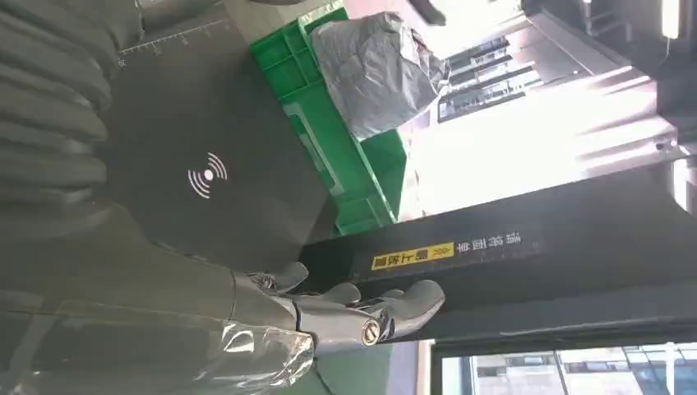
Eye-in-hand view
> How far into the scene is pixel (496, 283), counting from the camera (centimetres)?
31.5 centimetres
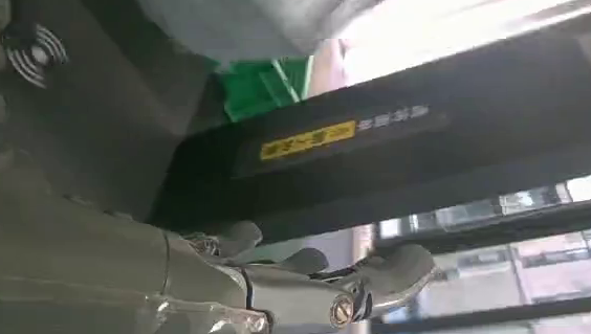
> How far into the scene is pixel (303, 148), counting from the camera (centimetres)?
41.2 centimetres
